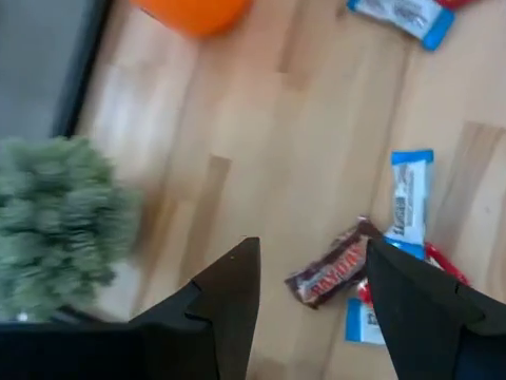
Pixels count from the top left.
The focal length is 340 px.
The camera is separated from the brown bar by 28 centimetres.
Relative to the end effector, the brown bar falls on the right.
